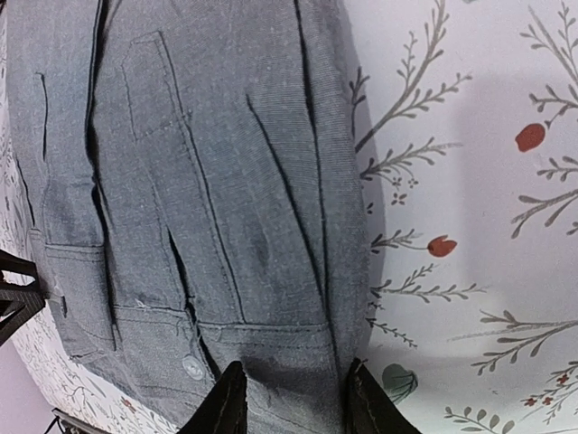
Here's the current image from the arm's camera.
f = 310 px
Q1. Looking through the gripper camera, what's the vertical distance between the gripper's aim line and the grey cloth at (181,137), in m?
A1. Up: 0.071 m

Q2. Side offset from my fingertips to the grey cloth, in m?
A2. Left: 0.034 m

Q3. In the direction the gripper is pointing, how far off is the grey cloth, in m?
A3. 0.027 m

